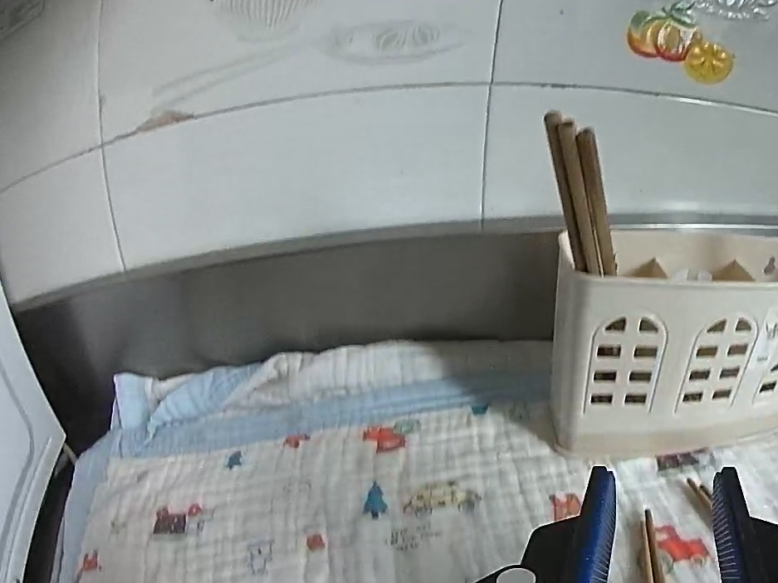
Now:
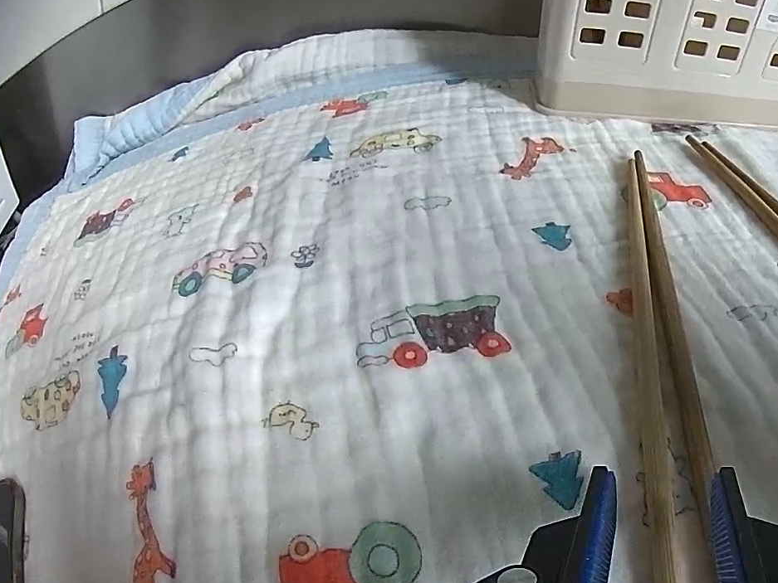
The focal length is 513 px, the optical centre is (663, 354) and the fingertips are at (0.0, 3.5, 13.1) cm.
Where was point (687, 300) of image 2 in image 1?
out of view
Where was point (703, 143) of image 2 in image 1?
[701, 486]
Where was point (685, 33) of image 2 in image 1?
[682, 388]
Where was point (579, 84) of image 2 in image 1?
[592, 435]
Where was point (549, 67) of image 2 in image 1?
[564, 420]
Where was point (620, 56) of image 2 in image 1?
[627, 412]
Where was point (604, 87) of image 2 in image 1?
[614, 435]
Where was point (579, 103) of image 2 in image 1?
[594, 447]
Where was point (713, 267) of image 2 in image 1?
out of view
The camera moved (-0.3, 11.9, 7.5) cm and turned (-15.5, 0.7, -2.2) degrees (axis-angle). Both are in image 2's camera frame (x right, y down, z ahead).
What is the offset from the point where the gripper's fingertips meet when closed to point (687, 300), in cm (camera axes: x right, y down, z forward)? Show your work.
In image 1: out of view, so can't triangulate
Depth by eye ~ 20.2 cm
Right of the camera = (x - centre x) * depth / focal length = (687 - 663) * 20.2 / 513 = 0.9 cm
Down from the camera = (y - centre y) * depth / focal length = (300 - 354) * 20.2 / 513 = -2.1 cm
From the fingertips = (right, down, depth) - fingertips = (0.9, -2.1, 20.2) - (0.0, 3.5, 13.1) = (0.9, -5.6, 7.1) cm
Between the fingers? no
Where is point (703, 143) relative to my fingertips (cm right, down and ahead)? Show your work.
In image 1: (701, 486)
Lens distortion: too large to triangulate
Depth by eye ~ 27.8 cm
Right of the camera ~ 2.3 cm
Down from the camera ~ -12.1 cm
From the fingertips = (right, down, depth) - fingertips = (2.3, -12.1, 27.8) - (0.0, 3.5, 13.1) = (2.3, -15.6, 14.7) cm
Between the fingers? no
